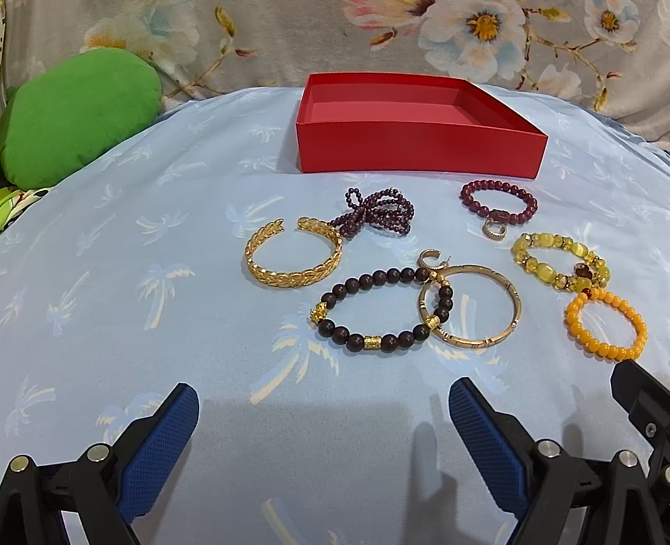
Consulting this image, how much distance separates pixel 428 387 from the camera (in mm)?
134

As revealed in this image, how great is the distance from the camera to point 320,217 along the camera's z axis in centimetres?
22.5

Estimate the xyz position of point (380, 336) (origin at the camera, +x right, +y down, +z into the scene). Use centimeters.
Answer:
(2.1, 3.0, 14.7)

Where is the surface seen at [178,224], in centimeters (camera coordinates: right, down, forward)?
(-12.1, -3.9, 23.0)

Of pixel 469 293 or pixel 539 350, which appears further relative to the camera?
pixel 469 293

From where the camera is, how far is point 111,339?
153mm

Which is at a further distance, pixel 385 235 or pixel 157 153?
pixel 157 153

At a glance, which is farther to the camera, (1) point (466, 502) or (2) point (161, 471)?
(1) point (466, 502)

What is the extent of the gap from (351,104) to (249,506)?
1.548 feet

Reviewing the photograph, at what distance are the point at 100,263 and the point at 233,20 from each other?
515 millimetres

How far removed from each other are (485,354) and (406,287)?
2.26 inches

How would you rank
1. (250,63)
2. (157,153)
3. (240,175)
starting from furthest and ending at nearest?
1. (250,63)
2. (157,153)
3. (240,175)

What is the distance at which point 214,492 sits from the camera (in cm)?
10.0

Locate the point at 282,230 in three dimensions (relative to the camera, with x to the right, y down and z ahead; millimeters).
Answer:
(-35, -29, 216)

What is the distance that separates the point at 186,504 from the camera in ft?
0.31

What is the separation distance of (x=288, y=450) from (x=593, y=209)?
33.3cm

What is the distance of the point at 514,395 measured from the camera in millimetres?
125

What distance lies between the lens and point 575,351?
13.8cm

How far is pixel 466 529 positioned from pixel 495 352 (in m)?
0.09

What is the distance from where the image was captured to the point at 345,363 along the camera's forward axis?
0.14 m

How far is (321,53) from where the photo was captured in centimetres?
51.1

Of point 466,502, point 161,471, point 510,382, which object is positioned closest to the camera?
point 161,471

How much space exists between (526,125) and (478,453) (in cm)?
33.2
